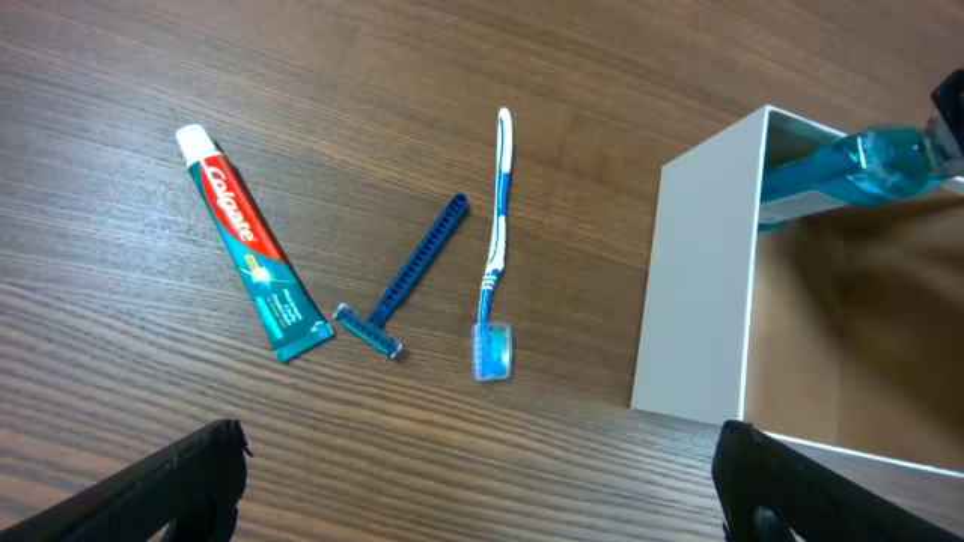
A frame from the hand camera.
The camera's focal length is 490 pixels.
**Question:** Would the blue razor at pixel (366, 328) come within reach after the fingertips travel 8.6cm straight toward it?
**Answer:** No

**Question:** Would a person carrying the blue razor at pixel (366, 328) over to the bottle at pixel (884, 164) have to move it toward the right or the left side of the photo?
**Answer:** Right

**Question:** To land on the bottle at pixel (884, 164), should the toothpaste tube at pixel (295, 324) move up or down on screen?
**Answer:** Up

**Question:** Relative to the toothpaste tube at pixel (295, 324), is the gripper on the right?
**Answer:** Yes

